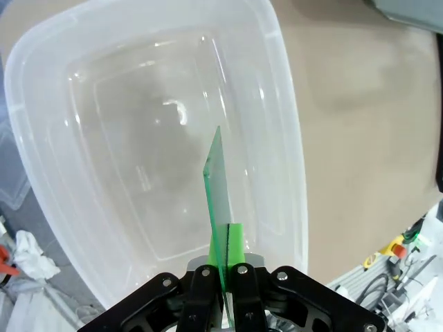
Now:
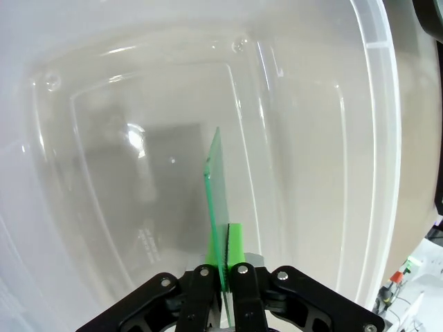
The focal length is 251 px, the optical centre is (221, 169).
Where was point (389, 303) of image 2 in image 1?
[399, 281]
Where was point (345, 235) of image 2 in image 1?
[278, 177]
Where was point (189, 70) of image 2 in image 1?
[165, 63]
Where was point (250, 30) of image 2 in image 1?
[208, 30]
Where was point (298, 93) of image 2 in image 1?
[241, 72]
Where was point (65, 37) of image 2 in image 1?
[86, 49]
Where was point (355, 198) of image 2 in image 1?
[277, 147]
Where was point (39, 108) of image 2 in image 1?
[74, 92]
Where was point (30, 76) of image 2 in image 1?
[67, 73]
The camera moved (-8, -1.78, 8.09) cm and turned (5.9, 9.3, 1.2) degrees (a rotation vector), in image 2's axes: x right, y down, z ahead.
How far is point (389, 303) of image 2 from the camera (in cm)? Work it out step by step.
Same point in image 1: (399, 281)
Lens distortion: too large to triangulate
Depth by eye ≈ 79.8 cm
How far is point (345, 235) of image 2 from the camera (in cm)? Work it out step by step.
Same point in image 1: (278, 177)
Lens distortion: too large to triangulate
Depth by eye ≈ 17.6 cm
